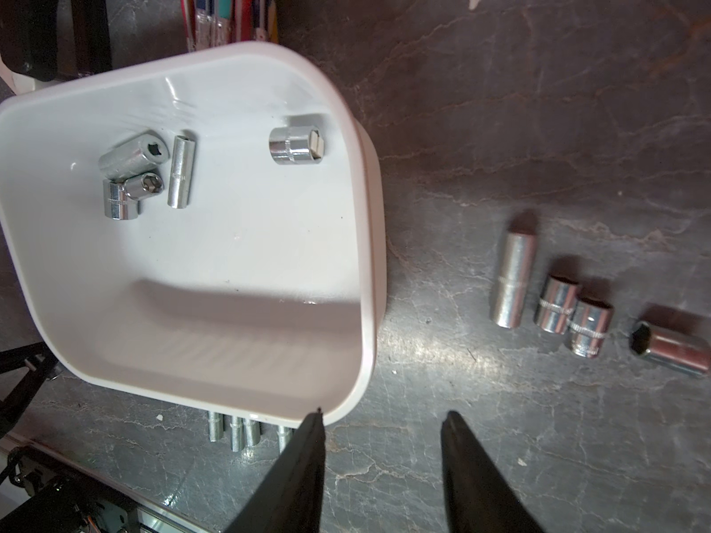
Give the along-axis distance from the fingertip plane to the chrome cylindrical socket at 664,347. A rough figure will do. about 5 cm
Which way is the chrome cylindrical socket at 664,347 from the gripper, left or right? right
